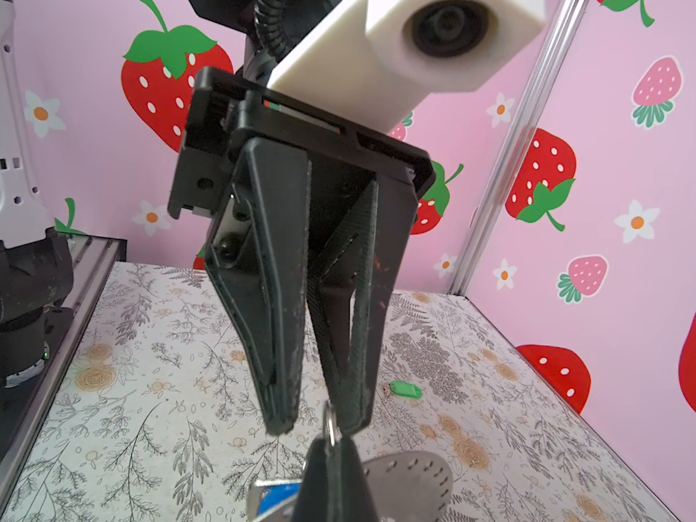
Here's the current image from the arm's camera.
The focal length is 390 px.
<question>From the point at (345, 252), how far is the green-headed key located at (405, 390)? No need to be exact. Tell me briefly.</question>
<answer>The distance is about 45 cm.</answer>
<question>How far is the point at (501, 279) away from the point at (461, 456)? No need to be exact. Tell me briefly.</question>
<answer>I'd say 44 cm.</answer>
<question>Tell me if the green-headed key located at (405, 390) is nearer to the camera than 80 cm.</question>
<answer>yes</answer>
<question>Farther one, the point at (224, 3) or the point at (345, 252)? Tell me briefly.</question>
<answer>The point at (224, 3) is the farther one.</answer>
